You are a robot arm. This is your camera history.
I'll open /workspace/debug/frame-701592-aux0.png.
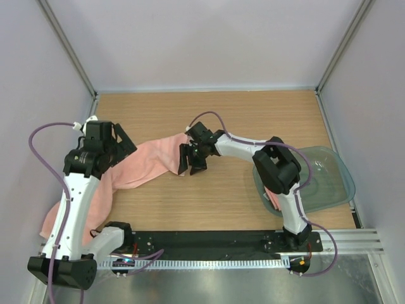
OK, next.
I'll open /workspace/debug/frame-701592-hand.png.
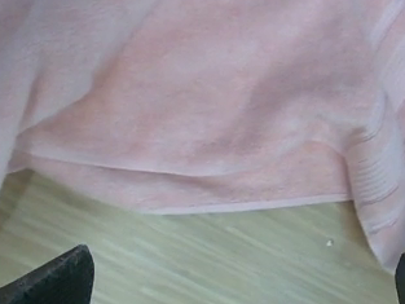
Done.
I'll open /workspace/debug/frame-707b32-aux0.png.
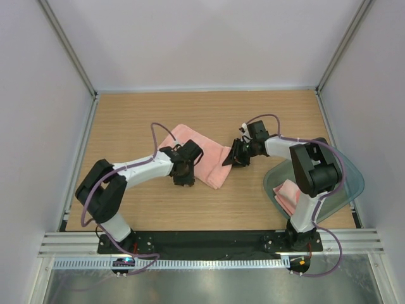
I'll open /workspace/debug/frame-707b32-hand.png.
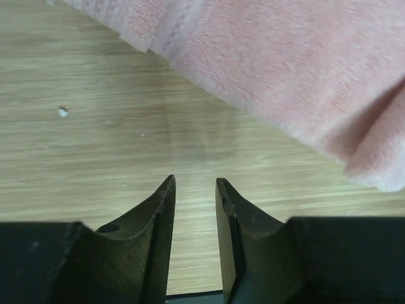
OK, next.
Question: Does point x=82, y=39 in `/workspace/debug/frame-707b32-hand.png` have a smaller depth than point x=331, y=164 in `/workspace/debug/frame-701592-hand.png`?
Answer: Yes.

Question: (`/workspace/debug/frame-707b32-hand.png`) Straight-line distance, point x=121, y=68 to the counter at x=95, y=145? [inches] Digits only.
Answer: 2.0

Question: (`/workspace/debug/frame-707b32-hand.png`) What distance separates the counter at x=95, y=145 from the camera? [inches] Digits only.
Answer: 6.0

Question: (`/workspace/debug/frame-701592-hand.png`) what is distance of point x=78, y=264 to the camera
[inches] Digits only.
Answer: 5.4

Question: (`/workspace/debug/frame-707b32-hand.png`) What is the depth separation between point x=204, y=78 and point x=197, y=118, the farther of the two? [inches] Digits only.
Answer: 1.5

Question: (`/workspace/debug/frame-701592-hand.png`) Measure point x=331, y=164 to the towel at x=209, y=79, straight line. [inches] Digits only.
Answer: 4.4

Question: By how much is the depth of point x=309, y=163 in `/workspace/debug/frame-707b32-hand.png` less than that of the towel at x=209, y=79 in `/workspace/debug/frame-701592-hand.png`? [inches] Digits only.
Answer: 7.2

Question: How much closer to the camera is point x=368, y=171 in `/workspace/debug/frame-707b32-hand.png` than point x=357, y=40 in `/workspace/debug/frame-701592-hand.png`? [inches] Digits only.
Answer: 9.5

